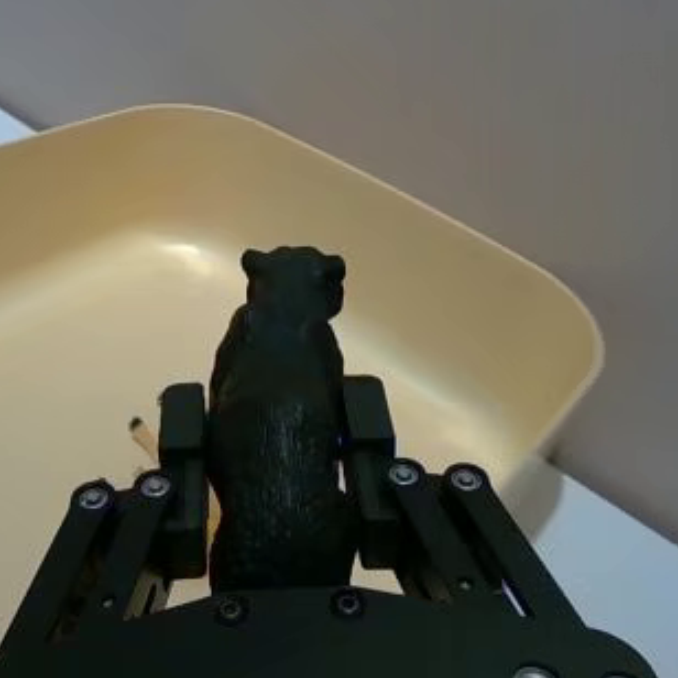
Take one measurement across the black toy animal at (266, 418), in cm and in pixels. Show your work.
True span ≈ 2.3 cm
Opposite edges: (209, 420), (339, 417)
Apparent span = √((339 − 209)² + (420 − 417)²) = 130 px
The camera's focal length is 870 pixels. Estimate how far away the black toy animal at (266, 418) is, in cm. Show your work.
Distance = focal length × true span / apparent span = 870 × 2.3 / 130 = 15.4 cm
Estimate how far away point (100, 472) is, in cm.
32.9
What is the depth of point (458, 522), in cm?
14.2
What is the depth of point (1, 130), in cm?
53.9
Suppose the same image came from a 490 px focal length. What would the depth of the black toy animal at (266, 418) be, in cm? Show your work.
Distance = focal length × true span / apparent span = 490 × 2.3 / 130 = 8.7 cm
